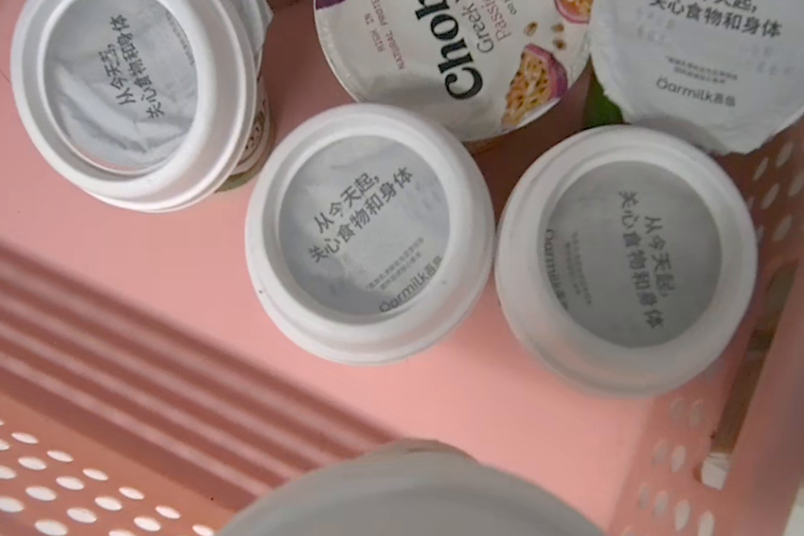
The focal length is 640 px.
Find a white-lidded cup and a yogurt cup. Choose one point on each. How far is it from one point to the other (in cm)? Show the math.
White-lidded cup: pixel (148, 19), depth ~ 18.3 cm
Yogurt cup: pixel (368, 220), depth ~ 17.9 cm
Offset across the image ~ 8.4 cm
Depth offset = 18.3 - 17.9 = 0.4 cm
Total distance = sqrt(offset across the image**2 + depth offset**2) = sqrt(8.4**2 + 0.4**2) = 8.4 cm
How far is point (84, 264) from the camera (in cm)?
25.6
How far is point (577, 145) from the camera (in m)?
0.174
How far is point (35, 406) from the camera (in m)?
0.243
